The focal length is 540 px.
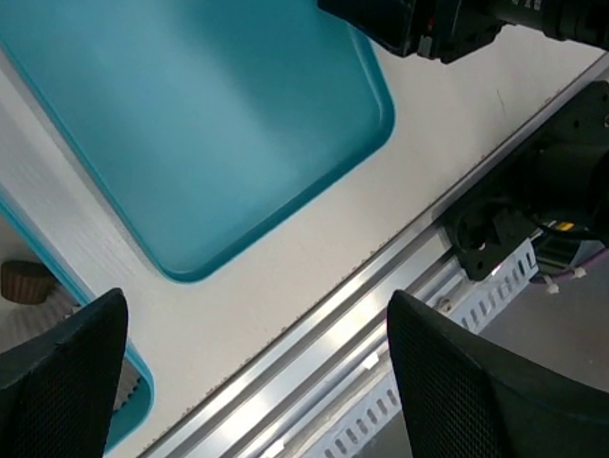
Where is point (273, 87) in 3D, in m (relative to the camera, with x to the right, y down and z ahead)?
(-0.019, -0.084, 0.321)

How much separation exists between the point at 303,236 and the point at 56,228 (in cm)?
15.3

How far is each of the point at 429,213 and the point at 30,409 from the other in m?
0.355

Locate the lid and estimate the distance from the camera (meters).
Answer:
[192,87], 0.297 meters

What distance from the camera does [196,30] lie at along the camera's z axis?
291 mm

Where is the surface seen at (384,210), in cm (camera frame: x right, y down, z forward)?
(5.7, -1.3, 38.5)

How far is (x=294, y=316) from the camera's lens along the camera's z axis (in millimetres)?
364

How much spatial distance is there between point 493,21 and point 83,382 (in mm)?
251

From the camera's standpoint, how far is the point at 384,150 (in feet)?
1.229

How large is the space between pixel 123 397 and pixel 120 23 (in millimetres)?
197

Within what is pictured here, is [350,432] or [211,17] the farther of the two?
[350,432]

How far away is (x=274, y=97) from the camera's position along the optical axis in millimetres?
323

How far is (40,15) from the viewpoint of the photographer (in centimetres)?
25.1

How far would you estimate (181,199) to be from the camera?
1.004 ft

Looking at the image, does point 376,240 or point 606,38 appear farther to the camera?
point 376,240

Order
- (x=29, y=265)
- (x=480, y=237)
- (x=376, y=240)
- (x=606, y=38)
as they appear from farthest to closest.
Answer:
(x=480, y=237) → (x=376, y=240) → (x=29, y=265) → (x=606, y=38)

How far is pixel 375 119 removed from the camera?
1.194 feet

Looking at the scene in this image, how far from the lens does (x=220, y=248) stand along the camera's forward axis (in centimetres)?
32.5

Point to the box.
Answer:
(138, 380)
